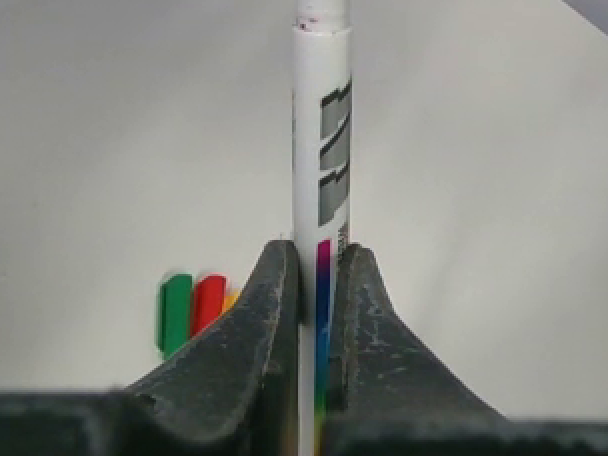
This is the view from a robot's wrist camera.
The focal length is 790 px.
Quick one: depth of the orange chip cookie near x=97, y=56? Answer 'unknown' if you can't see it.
unknown
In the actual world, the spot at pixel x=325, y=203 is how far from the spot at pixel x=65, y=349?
245 mm
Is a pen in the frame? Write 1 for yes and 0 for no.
1
